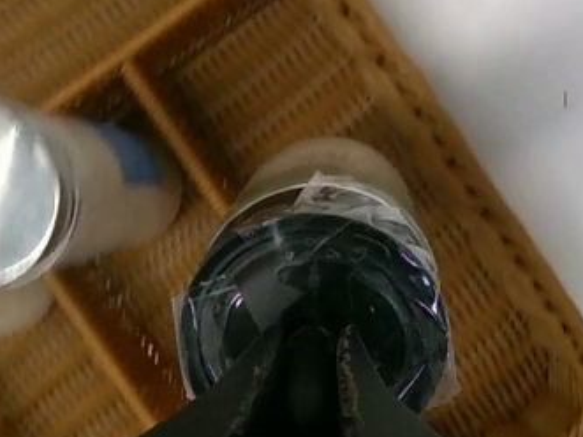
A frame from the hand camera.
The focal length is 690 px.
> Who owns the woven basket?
Can't tell from the photo.
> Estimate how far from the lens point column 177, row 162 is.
14.5 in
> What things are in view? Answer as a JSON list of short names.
["woven brown basket", "container with a silvery lid", "round container with a dark top", "clear tape or plastic film", "black gripper", "white surface"]
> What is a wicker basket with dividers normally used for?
It is used for holding and sorting small items.
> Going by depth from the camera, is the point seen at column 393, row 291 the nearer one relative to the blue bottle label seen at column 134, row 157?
yes
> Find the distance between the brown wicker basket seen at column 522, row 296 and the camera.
12.2 in
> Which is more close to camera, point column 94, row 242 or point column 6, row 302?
point column 94, row 242
